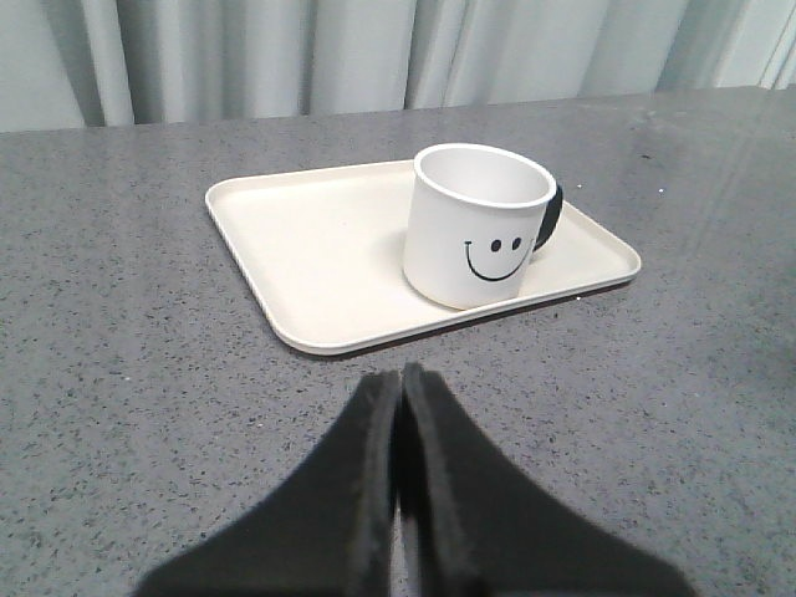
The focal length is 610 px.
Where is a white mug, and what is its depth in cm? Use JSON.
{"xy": [485, 210], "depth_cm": 36.2}
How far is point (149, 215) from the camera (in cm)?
46.6
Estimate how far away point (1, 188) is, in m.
0.47
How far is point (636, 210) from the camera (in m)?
0.59
